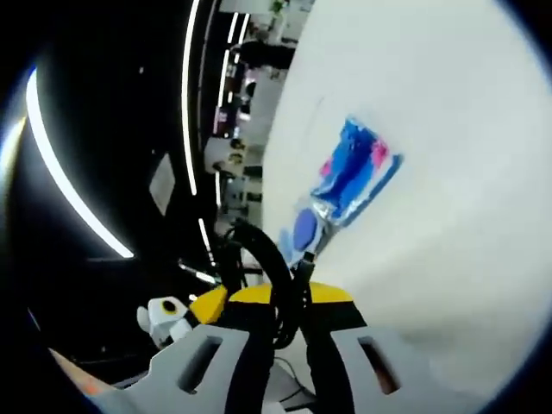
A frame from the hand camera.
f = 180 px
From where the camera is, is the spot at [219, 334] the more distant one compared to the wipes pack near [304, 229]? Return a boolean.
false
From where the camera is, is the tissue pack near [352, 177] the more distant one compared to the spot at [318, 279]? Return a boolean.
false
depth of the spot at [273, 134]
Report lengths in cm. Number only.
93.2
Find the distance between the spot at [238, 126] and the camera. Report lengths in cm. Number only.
365.4
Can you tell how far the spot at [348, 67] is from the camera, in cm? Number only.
23.0
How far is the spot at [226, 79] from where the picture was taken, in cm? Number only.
275.1
